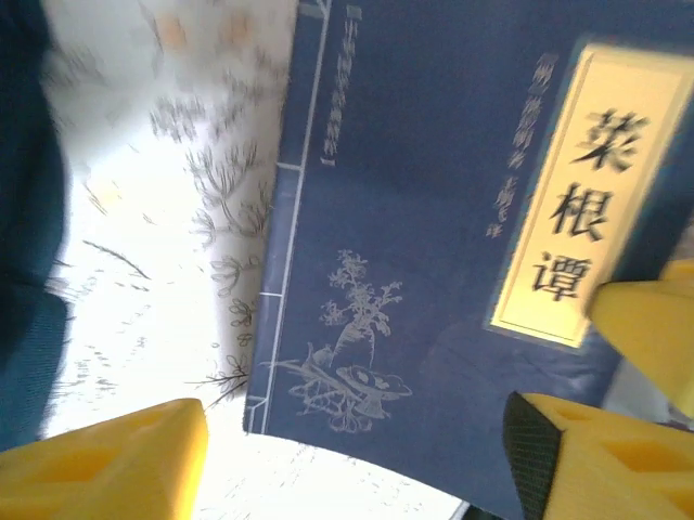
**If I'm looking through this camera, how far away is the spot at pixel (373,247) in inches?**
5.9 inches

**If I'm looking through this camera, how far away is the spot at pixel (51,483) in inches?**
2.4 inches

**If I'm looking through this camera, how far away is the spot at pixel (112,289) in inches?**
6.4 inches

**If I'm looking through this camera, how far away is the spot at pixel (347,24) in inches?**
5.1 inches

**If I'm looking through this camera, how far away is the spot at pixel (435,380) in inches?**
6.4 inches

